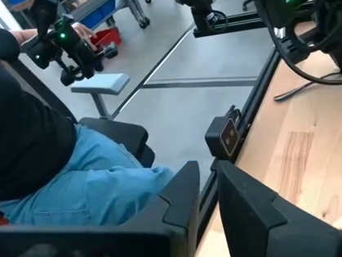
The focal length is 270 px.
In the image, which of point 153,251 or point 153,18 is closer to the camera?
point 153,251

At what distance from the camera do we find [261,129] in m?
0.410

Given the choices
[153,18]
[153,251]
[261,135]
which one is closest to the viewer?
[153,251]

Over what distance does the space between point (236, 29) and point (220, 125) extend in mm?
445

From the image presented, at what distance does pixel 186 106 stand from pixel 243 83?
42.8 centimetres

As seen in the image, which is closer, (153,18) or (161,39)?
(161,39)

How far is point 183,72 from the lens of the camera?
2.294 meters

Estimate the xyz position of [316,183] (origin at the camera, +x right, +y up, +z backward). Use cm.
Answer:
(17.3, -6.6, -31.0)

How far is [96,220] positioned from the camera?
43.6cm

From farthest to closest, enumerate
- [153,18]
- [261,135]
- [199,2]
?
[153,18]
[199,2]
[261,135]

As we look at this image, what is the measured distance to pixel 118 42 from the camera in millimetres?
3224

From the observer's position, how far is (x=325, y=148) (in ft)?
1.115

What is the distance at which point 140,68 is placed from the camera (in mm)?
2569

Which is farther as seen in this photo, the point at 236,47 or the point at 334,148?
the point at 236,47

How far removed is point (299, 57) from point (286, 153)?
0.141 meters

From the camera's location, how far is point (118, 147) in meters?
0.617

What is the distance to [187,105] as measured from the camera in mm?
1885

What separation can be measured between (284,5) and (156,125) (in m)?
1.569

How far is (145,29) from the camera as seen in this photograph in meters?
3.353

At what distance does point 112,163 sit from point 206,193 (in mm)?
276

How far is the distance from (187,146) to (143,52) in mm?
1609

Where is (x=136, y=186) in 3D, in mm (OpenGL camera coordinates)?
(-54, -93, -427)

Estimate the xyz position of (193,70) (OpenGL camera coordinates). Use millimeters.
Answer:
(195, 490, -2243)
